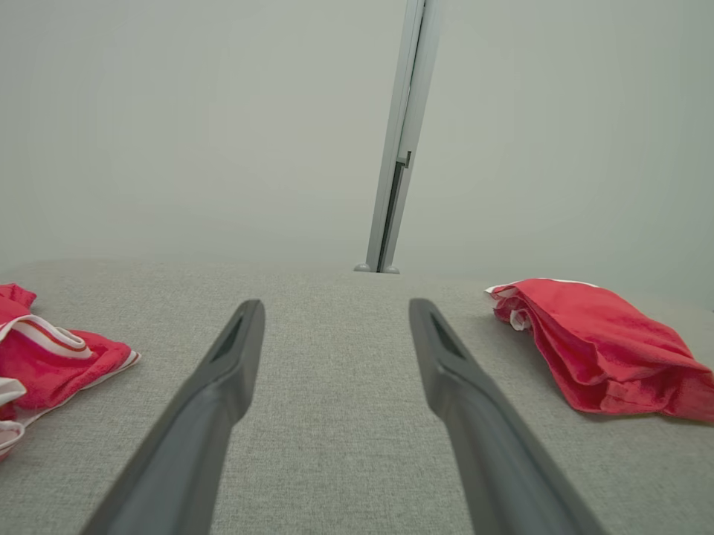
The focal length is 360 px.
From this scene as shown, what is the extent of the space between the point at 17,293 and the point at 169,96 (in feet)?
1.663

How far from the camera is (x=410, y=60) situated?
719 mm

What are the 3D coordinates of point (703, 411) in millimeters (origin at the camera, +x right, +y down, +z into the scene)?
(283, 117, 286)

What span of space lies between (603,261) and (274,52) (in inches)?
36.19

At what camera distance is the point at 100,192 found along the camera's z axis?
734 millimetres

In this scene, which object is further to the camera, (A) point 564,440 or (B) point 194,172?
(B) point 194,172

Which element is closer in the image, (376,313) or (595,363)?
(595,363)

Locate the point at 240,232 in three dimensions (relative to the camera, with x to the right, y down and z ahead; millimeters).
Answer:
(-256, -78, 812)

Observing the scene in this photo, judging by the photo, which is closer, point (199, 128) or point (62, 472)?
point (62, 472)

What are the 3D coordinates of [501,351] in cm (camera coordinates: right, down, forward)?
(14.3, 8.2, 35.7)

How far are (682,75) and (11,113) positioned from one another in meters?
1.351

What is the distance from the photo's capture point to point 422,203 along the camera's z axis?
83.7 cm

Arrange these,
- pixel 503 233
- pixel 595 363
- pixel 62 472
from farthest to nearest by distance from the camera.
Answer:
pixel 503 233 > pixel 595 363 > pixel 62 472

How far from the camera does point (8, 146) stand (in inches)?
26.48

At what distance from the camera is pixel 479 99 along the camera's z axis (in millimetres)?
759

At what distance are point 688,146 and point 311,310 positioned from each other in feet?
3.226

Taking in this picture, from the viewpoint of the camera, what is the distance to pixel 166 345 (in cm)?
30.3

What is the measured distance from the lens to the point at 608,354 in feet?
0.967

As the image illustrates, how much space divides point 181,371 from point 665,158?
1.075 meters

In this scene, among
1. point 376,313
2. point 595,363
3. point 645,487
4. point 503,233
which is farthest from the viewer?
point 503,233

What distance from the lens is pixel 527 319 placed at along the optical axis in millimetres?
348

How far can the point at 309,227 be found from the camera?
2.722 ft

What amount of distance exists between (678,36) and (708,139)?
0.252 meters
